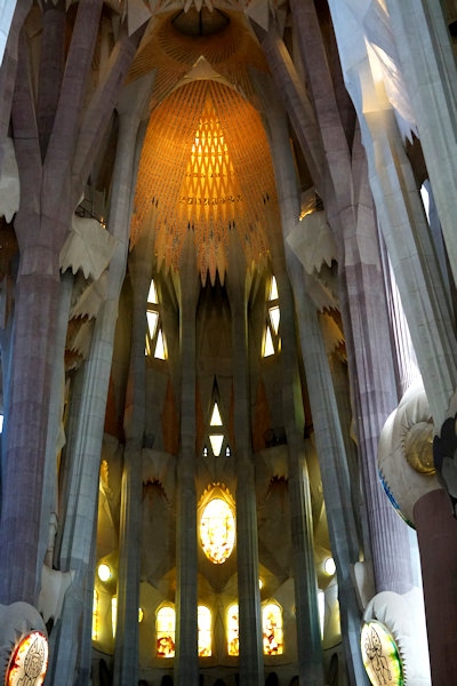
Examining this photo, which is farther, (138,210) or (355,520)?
(138,210)

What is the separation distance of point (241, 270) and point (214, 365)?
2784mm

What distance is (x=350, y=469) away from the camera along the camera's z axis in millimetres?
20250

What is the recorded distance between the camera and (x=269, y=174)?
26328 mm

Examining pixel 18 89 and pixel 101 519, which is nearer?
pixel 18 89

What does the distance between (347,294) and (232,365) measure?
9668 mm

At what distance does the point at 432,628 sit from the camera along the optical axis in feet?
37.1

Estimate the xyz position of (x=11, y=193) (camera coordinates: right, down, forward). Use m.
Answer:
(-3.54, -2.44, 16.64)

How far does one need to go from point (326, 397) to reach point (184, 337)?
25.8ft

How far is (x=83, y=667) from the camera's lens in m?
20.4

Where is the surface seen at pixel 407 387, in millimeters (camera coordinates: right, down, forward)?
(2567, 632, 14602)

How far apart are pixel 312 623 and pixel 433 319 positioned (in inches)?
521

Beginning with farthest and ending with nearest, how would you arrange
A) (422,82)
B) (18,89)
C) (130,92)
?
1. (130,92)
2. (18,89)
3. (422,82)

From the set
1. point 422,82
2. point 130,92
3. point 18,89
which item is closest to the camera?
point 422,82

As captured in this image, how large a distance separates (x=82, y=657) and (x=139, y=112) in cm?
1187

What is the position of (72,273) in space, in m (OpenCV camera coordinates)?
(-2.88, -1.28, 18.81)

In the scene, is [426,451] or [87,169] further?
[87,169]

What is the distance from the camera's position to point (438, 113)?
10.6 metres

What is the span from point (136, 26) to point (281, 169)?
4285 mm

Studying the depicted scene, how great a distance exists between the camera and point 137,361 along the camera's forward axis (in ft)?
83.8

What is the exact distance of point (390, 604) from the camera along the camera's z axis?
50.3 feet

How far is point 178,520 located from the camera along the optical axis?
81.1 ft

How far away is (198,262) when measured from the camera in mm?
27625
